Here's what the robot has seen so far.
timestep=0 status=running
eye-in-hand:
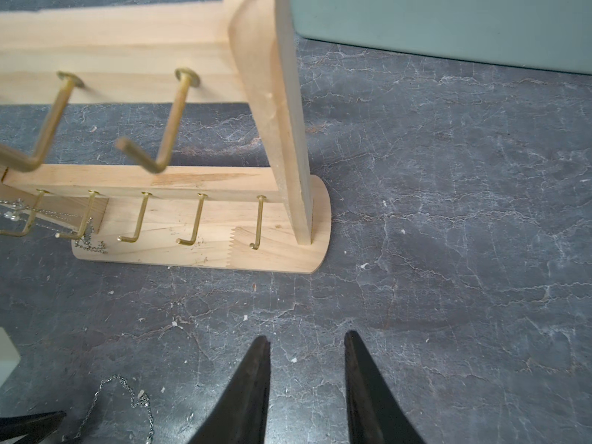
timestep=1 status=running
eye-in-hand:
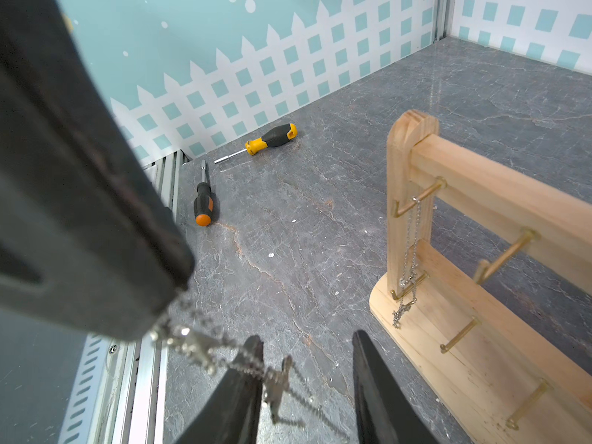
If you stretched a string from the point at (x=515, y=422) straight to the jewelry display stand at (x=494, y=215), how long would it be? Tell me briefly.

17.2 centimetres

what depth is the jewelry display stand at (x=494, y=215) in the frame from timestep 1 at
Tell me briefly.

Estimated at 10.3 centimetres.

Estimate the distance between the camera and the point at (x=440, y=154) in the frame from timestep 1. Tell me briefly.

I'd say 11.8 centimetres.

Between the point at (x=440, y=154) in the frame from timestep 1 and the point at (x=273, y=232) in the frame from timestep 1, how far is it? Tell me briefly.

Roughly 28.3 centimetres in a straight line.

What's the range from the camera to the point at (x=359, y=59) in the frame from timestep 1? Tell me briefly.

Around 63.3 centimetres.

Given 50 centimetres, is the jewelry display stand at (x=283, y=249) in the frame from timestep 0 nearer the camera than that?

yes

